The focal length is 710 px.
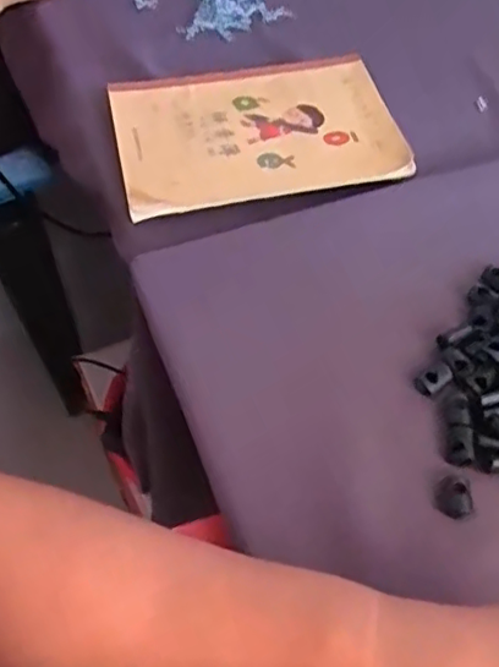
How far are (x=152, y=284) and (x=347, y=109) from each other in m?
0.235

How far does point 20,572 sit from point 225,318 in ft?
0.652

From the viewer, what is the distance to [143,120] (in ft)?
1.809

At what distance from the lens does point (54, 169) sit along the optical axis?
2.765 feet

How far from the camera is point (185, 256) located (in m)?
0.463

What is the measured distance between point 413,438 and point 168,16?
512 mm

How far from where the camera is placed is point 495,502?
35.7cm

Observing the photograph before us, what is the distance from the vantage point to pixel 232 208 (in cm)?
50.4

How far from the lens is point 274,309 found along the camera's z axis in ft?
1.437

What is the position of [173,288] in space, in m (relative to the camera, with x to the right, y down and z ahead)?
(-0.048, -0.028, 0.445)

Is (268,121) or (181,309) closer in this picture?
(181,309)

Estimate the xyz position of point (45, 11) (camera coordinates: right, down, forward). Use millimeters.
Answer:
(-188, -298, 671)

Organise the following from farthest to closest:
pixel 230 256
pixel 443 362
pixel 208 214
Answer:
pixel 208 214 → pixel 230 256 → pixel 443 362

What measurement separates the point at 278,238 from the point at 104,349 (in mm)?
520

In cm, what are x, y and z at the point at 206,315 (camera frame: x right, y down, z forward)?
(-2.7, -1.1, 43.6)

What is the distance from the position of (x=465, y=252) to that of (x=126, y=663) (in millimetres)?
314

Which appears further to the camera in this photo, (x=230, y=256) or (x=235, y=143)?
(x=235, y=143)

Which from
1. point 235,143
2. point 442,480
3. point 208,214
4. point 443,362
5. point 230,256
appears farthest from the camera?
point 235,143

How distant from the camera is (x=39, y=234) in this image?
31.32 inches

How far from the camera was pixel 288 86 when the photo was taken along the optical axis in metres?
0.591

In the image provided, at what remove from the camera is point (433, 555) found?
0.353m

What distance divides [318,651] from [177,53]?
1.979 feet

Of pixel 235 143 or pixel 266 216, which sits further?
pixel 235 143
